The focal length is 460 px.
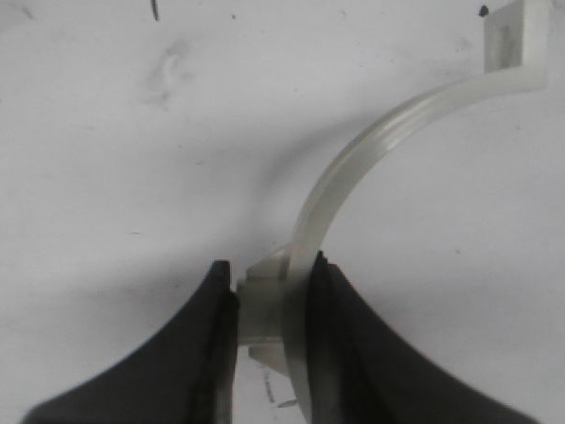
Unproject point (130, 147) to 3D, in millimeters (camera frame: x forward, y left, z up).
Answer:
(191, 63, 27)

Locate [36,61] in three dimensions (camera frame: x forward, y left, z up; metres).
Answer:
(0.185, 0.099, 0.061)

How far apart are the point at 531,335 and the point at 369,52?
0.145 metres

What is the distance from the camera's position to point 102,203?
19.0cm

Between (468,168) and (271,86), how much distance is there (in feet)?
0.311

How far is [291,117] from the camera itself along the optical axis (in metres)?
0.198

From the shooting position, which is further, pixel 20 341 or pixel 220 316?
pixel 20 341

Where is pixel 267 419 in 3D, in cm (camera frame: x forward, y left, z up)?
(20.1, 0.6, -8.7)

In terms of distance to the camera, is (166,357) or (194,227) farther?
(194,227)

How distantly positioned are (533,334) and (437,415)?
0.178m

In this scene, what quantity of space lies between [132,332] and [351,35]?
0.513 ft

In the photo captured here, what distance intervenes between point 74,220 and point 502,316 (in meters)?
0.188

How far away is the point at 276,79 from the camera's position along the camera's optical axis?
19.7 centimetres

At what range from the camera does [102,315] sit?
191mm

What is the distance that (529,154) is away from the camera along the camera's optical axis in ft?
0.691

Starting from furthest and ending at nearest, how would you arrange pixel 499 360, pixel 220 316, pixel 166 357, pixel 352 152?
pixel 499 360, pixel 352 152, pixel 220 316, pixel 166 357

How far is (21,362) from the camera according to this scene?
188 millimetres

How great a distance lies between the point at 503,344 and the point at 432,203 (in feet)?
0.231

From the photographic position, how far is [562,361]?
21.6 centimetres

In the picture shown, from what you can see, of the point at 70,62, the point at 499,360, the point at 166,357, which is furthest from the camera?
the point at 499,360

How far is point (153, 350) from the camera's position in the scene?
0.081 metres

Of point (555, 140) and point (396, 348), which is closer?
point (396, 348)

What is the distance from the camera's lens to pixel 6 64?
7.24 inches
